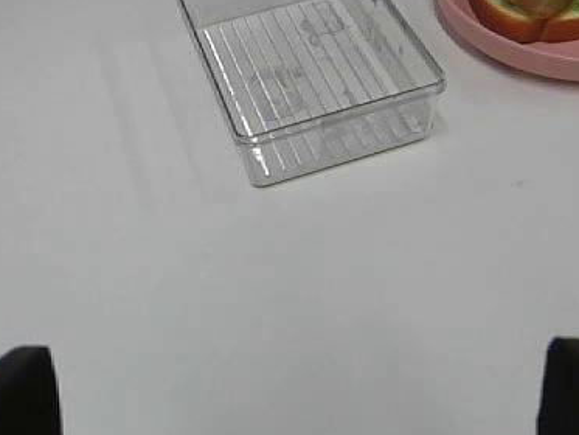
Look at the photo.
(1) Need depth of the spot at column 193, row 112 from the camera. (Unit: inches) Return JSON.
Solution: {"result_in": 20.5}
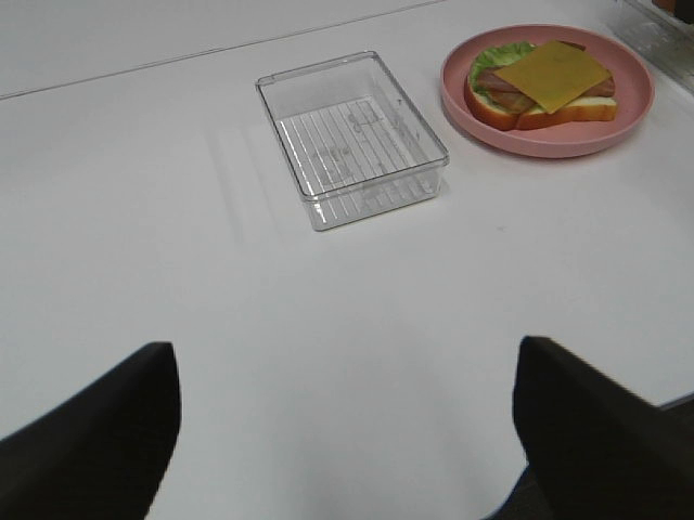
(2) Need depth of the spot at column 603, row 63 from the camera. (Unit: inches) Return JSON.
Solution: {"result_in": 23.1}
